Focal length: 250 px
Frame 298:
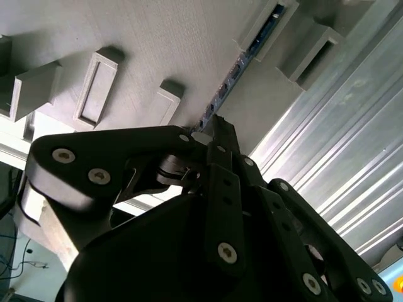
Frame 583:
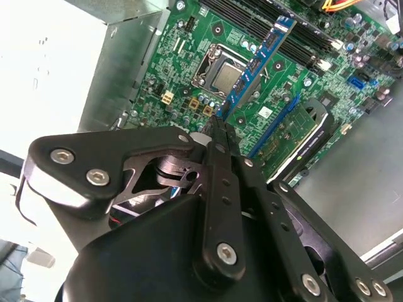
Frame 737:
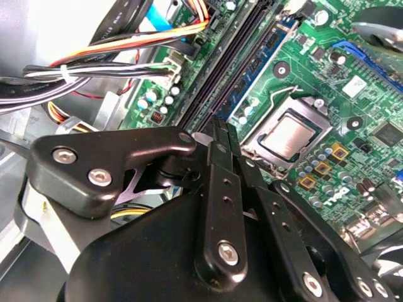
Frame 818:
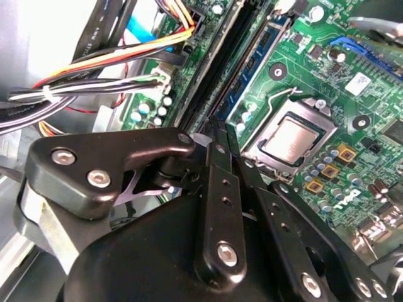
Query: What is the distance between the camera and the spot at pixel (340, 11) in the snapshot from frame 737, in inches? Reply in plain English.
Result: Along the camera's viewing axis, the spot at pixel (340, 11) in the snapshot from frame 737 is 6.1 inches out.
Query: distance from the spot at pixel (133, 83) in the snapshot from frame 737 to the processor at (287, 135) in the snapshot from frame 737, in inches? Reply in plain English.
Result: The real-world distance between the spot at pixel (133, 83) in the snapshot from frame 737 and the processor at (287, 135) in the snapshot from frame 737 is approximately 5.0 inches.
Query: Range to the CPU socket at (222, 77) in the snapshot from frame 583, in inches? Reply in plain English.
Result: Along the camera's viewing axis, the CPU socket at (222, 77) in the snapshot from frame 583 is 10.8 inches out.
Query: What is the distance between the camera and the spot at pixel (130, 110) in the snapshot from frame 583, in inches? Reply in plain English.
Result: The distance from the camera to the spot at pixel (130, 110) in the snapshot from frame 583 is 12.1 inches.
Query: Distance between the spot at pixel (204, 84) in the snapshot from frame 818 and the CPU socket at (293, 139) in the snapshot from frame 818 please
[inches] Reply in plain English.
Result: The CPU socket at (293, 139) in the snapshot from frame 818 lies at a distance from the spot at pixel (204, 84) in the snapshot from frame 818 of about 3.0 inches.
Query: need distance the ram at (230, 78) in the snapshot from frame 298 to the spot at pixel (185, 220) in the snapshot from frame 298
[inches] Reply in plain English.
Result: The segment joining the ram at (230, 78) in the snapshot from frame 298 and the spot at pixel (185, 220) in the snapshot from frame 298 has a length of 4.4 inches.
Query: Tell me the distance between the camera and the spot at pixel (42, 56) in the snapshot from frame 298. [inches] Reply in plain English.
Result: The distance between the lens and the spot at pixel (42, 56) in the snapshot from frame 298 is 6.9 inches.
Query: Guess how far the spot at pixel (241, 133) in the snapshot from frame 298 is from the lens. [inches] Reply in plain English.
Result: Relative to the camera, the spot at pixel (241, 133) in the snapshot from frame 298 sits at a depth of 7.9 inches.
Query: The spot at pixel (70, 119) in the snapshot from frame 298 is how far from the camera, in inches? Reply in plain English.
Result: Measured from the camera, the spot at pixel (70, 119) in the snapshot from frame 298 is 7.9 inches away.
